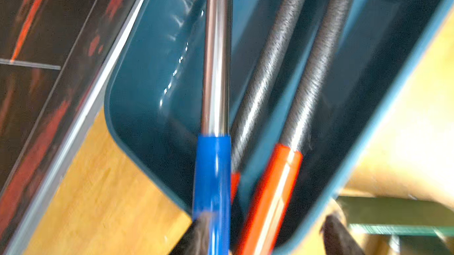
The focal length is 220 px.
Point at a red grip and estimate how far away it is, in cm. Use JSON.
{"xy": [265, 216], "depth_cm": 17.1}
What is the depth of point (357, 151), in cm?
17.1
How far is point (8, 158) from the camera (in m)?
0.321
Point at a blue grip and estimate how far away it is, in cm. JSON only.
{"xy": [212, 176], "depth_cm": 15.6}
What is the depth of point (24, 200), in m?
0.383
